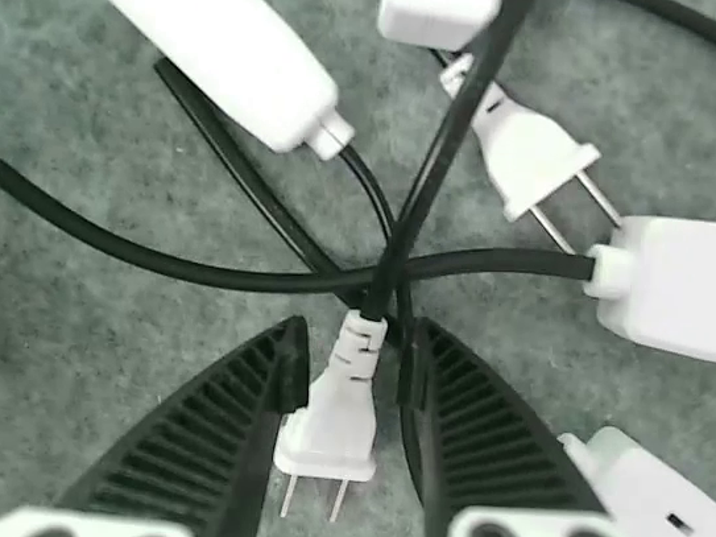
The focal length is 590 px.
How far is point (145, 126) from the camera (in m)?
0.14
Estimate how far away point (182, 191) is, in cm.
14.4
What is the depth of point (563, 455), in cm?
9.1
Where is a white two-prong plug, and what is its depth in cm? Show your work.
Position in the image: (532, 156)
Edges: (514, 220), (567, 134)
Span in the image = √((567 - 514)² + (220 - 134)²) = 101 px
True span ≈ 2.3 cm
Distance = focal length × true span / span in the image = 590 × 2.3 / 101 = 13.4 cm
